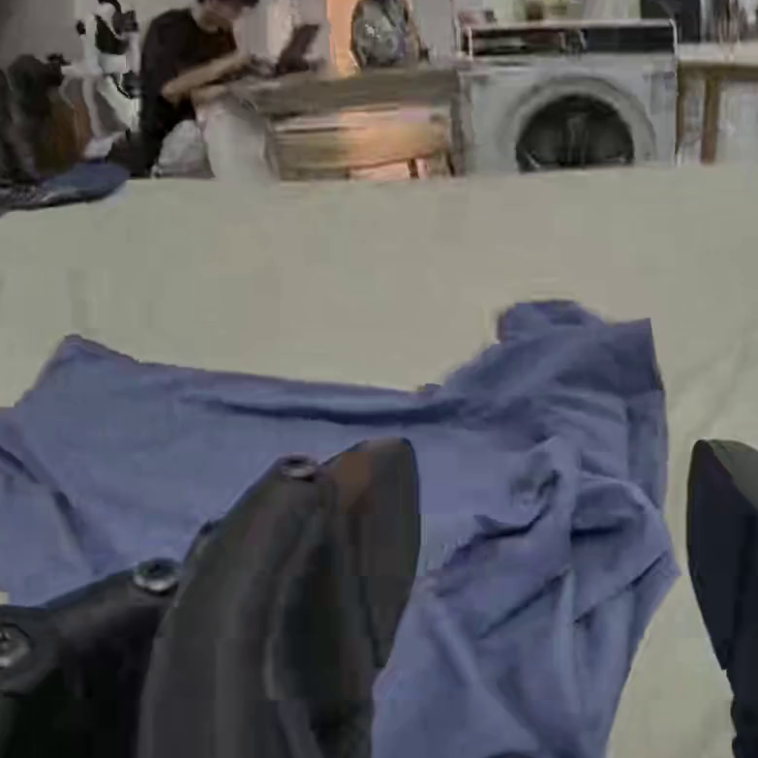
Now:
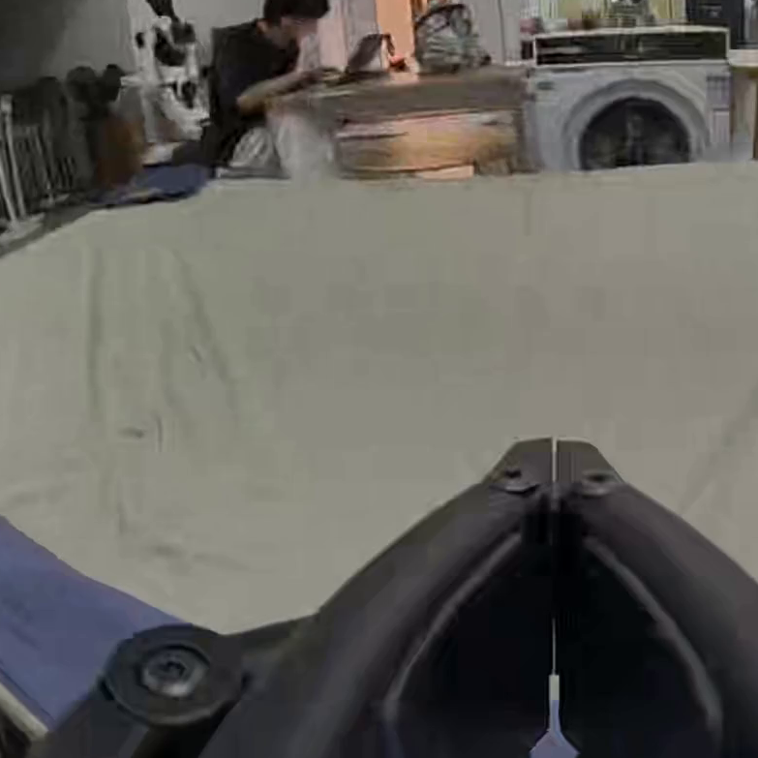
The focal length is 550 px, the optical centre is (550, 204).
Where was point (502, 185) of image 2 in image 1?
[428, 188]
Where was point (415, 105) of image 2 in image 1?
[350, 98]
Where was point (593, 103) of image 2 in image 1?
[534, 99]
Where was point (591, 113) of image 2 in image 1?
[532, 110]
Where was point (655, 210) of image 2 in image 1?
[587, 222]
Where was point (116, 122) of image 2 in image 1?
[59, 113]
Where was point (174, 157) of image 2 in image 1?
[110, 151]
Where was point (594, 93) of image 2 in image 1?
[535, 88]
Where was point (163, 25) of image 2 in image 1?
[104, 13]
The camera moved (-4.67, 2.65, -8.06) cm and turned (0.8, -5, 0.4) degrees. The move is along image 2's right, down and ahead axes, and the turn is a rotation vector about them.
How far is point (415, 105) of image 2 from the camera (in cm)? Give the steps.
Same point in image 1: (350, 98)
Lens distortion: too large to triangulate
Estimated depth ≈ 182.1 cm
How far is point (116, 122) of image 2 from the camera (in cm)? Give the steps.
Same point in image 1: (59, 113)
Lens distortion: too large to triangulate
Estimated depth ≈ 392.8 cm
